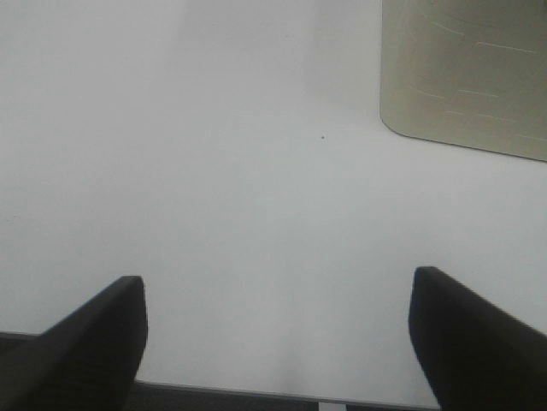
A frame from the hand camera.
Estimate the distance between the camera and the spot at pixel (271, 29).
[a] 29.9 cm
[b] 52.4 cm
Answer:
[b] 52.4 cm
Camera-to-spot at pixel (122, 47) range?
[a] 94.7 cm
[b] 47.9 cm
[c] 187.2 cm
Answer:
[b] 47.9 cm
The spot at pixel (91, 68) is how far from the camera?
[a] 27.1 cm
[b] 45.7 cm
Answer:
[b] 45.7 cm
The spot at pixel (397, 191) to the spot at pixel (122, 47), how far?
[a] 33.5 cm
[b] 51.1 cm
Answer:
[a] 33.5 cm
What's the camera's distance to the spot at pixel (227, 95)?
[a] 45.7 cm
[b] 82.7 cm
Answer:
[a] 45.7 cm
